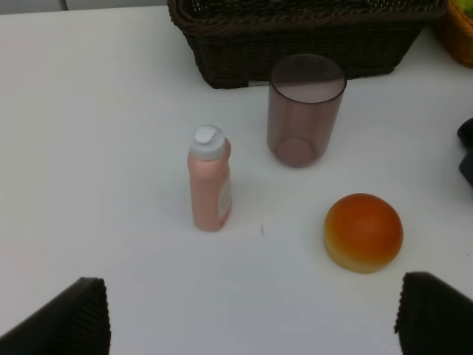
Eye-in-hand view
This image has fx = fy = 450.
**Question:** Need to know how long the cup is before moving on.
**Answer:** 11.1 cm

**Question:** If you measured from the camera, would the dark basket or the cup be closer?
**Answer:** the cup

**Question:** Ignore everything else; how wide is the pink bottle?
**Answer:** 3.5 cm

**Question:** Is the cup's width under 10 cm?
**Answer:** yes

